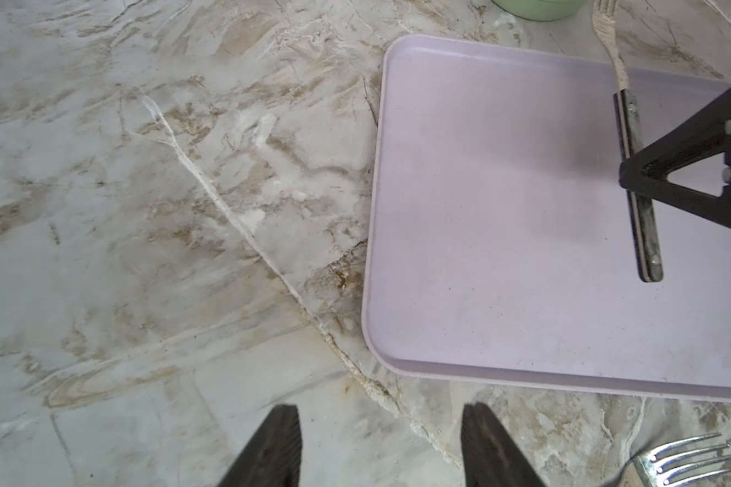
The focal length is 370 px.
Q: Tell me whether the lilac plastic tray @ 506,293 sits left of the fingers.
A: No.
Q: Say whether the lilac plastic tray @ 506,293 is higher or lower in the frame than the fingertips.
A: Higher.
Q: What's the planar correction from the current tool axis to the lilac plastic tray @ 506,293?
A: 8.8 cm right; 8.6 cm down.
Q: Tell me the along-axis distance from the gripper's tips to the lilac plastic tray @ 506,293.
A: 15.3 cm.
